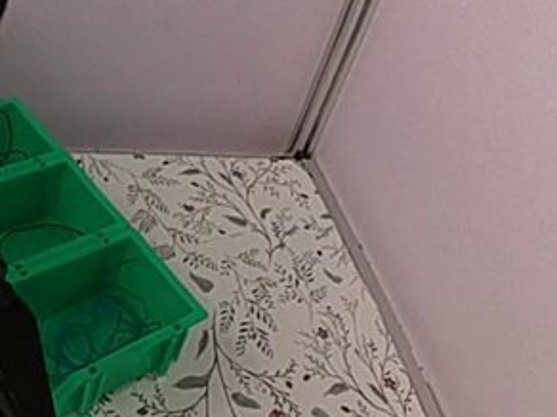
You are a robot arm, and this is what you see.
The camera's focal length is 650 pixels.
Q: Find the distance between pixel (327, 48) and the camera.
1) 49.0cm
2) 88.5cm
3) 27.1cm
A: 2
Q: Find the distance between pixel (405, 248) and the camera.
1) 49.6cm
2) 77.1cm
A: 2
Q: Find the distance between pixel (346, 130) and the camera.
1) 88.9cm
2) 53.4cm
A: 1
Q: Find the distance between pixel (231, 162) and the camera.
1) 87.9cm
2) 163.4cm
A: 1
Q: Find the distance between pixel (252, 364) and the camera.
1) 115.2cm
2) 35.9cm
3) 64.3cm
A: 3
